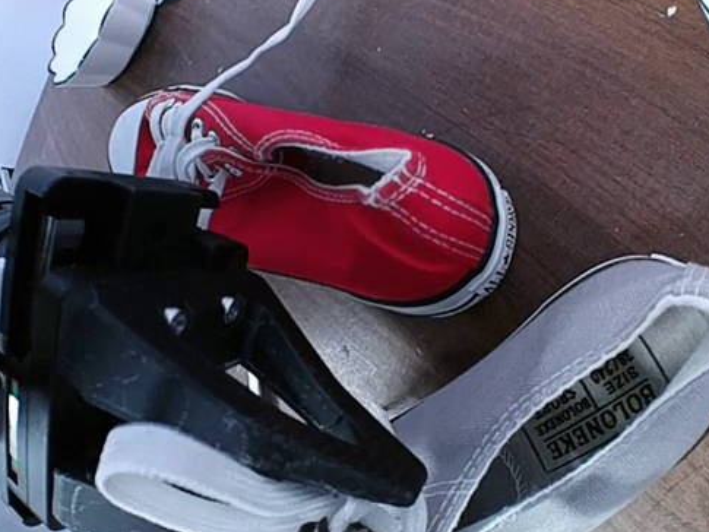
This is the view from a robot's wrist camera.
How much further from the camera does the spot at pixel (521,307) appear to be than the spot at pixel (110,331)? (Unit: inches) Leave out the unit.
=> 3.4
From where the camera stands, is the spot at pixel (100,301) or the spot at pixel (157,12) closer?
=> spot at pixel (100,301)
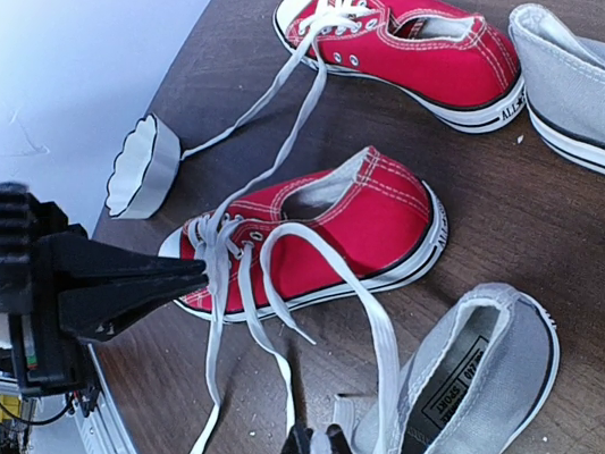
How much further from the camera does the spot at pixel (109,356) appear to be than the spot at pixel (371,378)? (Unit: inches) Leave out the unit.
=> 9.3
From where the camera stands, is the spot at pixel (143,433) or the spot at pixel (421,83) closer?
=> spot at pixel (421,83)
